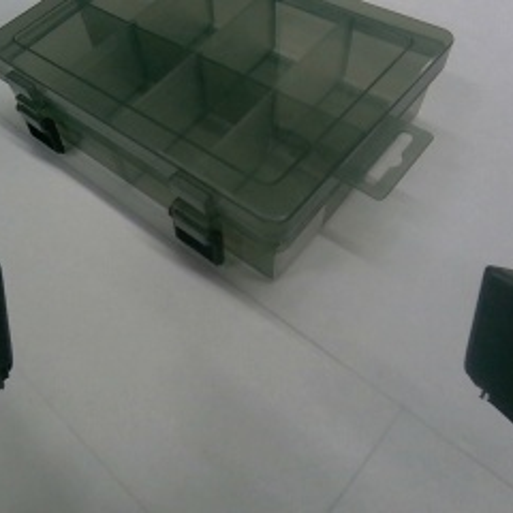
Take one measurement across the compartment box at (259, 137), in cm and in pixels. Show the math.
Real size ≈ 20.2 cm
Opposite edges: (37, 137), (430, 137)
Size in the image = 430 - 37 = 393 px
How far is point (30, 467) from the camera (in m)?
0.187
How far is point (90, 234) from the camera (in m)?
0.239
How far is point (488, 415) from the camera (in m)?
0.173
